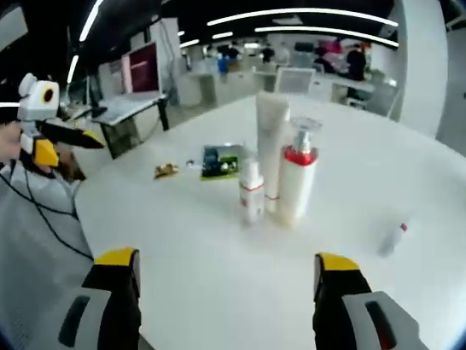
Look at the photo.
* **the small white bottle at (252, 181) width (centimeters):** 3.1
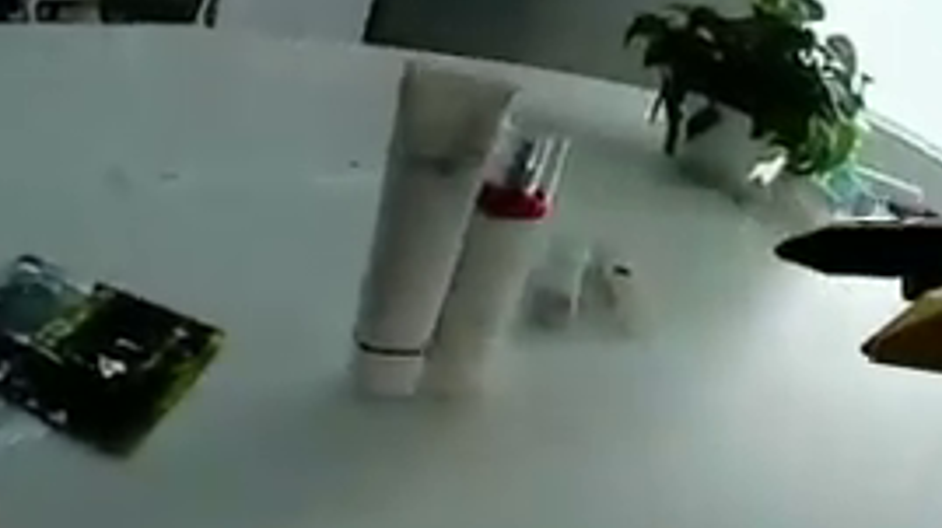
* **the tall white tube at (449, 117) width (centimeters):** 4.4
